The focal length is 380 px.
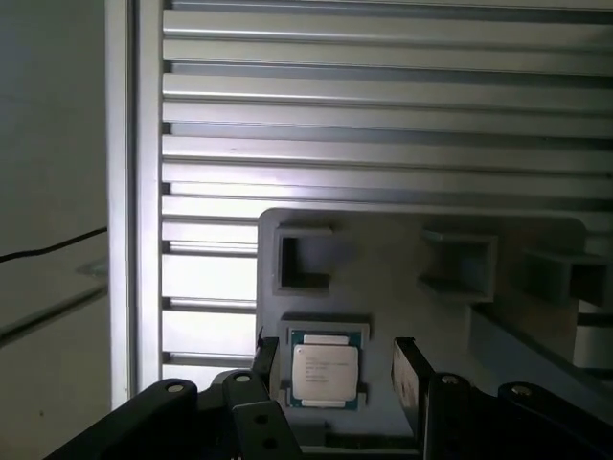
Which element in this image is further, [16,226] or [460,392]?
[16,226]

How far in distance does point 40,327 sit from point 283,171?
1202 millimetres

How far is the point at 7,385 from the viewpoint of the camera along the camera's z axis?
3.736ft

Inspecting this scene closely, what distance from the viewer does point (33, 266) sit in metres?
1.094

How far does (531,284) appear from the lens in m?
0.246

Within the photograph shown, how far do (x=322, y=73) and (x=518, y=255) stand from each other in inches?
6.97

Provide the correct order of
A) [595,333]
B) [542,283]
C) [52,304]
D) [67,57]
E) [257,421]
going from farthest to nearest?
[52,304] → [67,57] → [595,333] → [542,283] → [257,421]

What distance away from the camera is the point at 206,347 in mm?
266

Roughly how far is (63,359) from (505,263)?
4.200 feet

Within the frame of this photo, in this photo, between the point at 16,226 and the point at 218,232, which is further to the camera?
the point at 16,226

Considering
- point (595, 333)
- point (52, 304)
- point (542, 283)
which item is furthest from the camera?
point (52, 304)

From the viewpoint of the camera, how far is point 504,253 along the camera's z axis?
25.0 centimetres

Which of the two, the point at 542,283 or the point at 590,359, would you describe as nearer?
the point at 542,283

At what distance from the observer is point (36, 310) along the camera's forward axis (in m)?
1.107

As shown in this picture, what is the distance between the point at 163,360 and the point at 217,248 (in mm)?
91

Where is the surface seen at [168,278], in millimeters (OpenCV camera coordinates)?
(-96, 30, 261)

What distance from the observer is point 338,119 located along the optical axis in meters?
0.249

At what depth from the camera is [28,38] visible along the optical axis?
103.1 centimetres

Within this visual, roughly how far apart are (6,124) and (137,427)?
1313 millimetres

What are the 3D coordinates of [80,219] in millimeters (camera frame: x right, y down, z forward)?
(-650, -42, 1078)

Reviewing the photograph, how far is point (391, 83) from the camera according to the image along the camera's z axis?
246 millimetres

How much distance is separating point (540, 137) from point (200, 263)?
24.3 centimetres

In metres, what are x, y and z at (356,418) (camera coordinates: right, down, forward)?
(0.034, 0.128, 0.263)
